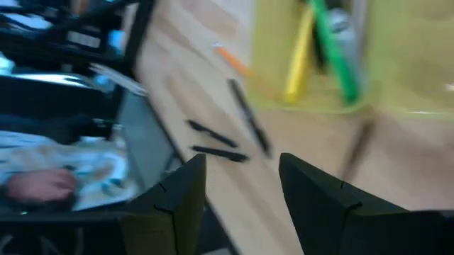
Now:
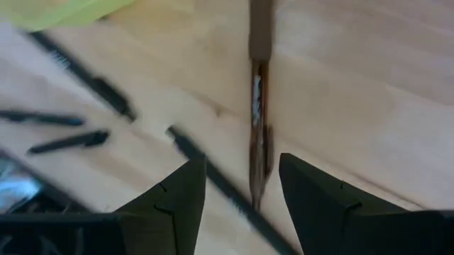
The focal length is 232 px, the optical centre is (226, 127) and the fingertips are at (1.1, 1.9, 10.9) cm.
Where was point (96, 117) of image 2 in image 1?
[246, 147]
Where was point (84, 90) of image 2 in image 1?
[248, 131]
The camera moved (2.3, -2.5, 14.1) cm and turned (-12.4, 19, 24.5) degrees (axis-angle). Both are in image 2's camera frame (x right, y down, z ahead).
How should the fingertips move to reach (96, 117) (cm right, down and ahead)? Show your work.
In image 1: (246, 147)
Lens distortion: small
Corrected for the turn = (246, 147) rotated by (12.4, -19, -24.5) degrees = (166, 104)
Parallax in x = 166 - 96 = 70 px
Pixels from centre = 166 - 226 = -60 px
Depth = (focal length * move right - pixels from centre * move ahead) / parallax = (232 * 2.3 - (-60) * 14.1) / 70 = (533.6 - (-846)) / 70 = 1379.6 / 70 = 19.7 cm
Right of the camera = (x - centre x) * depth / focal length = (96 - 226) * 19.7 / 232 = -11.0 cm
Down from the camera = (y - centre y) * depth / focal length = (117 - 127) * 19.7 / 232 = -0.8 cm
From the fingertips = (right, down, depth) - fingertips = (-11.0, -0.8, 19.7) - (1.1, 1.9, 10.9) = (-12.1, -2.7, 8.8) cm
Would closing now pinch that exact spot? no
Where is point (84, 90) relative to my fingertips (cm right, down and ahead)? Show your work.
In image 1: (248, 131)
Lens distortion: small
Corrected for the turn = (248, 131) rotated by (12.4, -19, -24.5) degrees = (160, 88)
Parallax in x = 160 - 84 = 76 px
Pixels from centre = 160 - 226 = -66 px
Depth = (focal length * move right - pixels from centre * move ahead) / parallax = (232 * 2.3 - (-66) * 14.1) / 76 = (533.6 - (-930.6)) / 76 = 1464.2 / 76 = 19.3 cm
Right of the camera = (x - centre x) * depth / focal length = (84 - 226) * 19.3 / 232 = -11.8 cm
Down from the camera = (y - centre y) * depth / focal length = (90 - 127) * 19.3 / 232 = -3.1 cm
From the fingertips = (right, down, depth) - fingertips = (-11.8, -3.1, 19.3) - (1.1, 1.9, 10.9) = (-12.9, -5.0, 8.4) cm
Would closing now pinch that exact spot? no
